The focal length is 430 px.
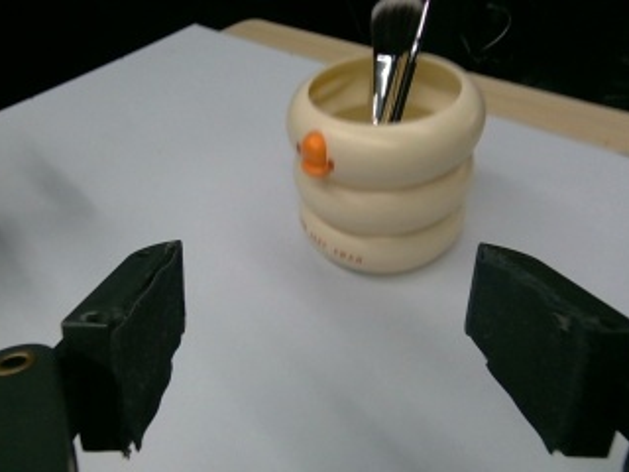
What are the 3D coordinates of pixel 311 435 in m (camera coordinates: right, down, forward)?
(-0.002, 0.093, 0.199)

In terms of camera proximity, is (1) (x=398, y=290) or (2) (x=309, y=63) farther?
(2) (x=309, y=63)

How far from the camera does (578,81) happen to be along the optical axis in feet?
4.707

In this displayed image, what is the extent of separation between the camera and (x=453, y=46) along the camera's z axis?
1385 millimetres

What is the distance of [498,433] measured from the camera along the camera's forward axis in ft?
0.633

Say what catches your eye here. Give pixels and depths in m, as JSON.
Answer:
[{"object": "holder", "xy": [384, 177], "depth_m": 0.204}, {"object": "brush", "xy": [398, 52], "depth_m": 0.238}]

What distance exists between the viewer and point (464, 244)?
272mm

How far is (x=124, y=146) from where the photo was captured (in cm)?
39.6

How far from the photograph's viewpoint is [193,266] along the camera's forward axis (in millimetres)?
280

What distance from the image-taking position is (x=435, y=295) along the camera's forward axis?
0.810 feet

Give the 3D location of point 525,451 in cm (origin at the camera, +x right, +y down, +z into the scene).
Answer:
(8.9, 9.2, 18.7)

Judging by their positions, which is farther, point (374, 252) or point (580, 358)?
point (374, 252)

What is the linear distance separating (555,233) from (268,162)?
0.695 feet

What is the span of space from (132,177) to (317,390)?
250mm

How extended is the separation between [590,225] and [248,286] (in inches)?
8.44

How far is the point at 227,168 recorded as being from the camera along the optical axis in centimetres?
35.5

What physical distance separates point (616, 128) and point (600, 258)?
0.185 meters
